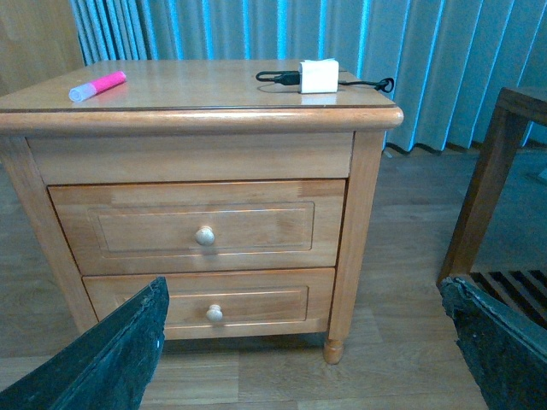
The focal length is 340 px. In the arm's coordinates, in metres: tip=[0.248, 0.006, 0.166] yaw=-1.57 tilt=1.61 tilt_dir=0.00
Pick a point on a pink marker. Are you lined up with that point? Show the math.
Pink marker: at (80, 93)
Going straight down, the gripper lands: below the image
Error right in the image ≈ -0.229 m
Error up in the image ≈ 0.324 m
Image right, in the arm's axes = (cos(yaw), sin(yaw)) = (cos(-1.57), sin(-1.57)) = (0.001, -1.000)
Image up, in the arm's axes = (-sin(yaw), cos(yaw)) = (1.000, 0.001)
Move = error right × image right + error up × image up = -0.229 × (0.001, -1.000) + 0.324 × (1.000, 0.001) = (0.324, 0.229) m
Goal = tip + move = (0.248, 0.006) + (0.324, 0.229) = (0.572, 0.235) m
Distance to move = √(0.324² + 0.229²) = 0.397 m
Lined up (within 0.02 m)? 0.397 ≥ 0.02, so no
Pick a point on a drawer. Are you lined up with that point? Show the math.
Drawer: at (124, 230)
Going straight down, the gripper lands: below the image
Error right in the image ≈ -0.211 m
Error up in the image ≈ 0.310 m
Image right, in the arm's axes = (cos(yaw), sin(yaw)) = (cos(-1.57), sin(-1.57)) = (0.001, -1.000)
Image up, in the arm's axes = (-sin(yaw), cos(yaw)) = (1.000, 0.001)
Move = error right × image right + error up × image up = -0.211 × (0.001, -1.000) + 0.310 × (1.000, 0.001) = (0.310, 0.211) m
Goal = tip + move = (0.248, 0.006) + (0.310, 0.211) = (0.558, 0.217) m
Distance to move = √(0.310² + 0.211²) = 0.375 m
Lined up (within 0.02 m)? 0.375 ≥ 0.02, so no
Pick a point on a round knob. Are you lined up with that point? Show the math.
Round knob: at (203, 237)
Going straight down, the gripper lands: below the image
Error right in the image ≈ -0.103 m
Error up in the image ≈ 0.300 m
Image right, in the arm's axes = (cos(yaw), sin(yaw)) = (cos(-1.57), sin(-1.57)) = (0.001, -1.000)
Image up, in the arm's axes = (-sin(yaw), cos(yaw)) = (1.000, 0.001)
Move = error right × image right + error up × image up = -0.103 × (0.001, -1.000) + 0.300 × (1.000, 0.001) = (0.300, 0.103) m
Goal = tip + move = (0.248, 0.006) + (0.300, 0.103) = (0.548, 0.109) m
Distance to move = √(0.300² + 0.103²) = 0.317 m
Lined up (within 0.02 m)? 0.317 ≥ 0.02, so no
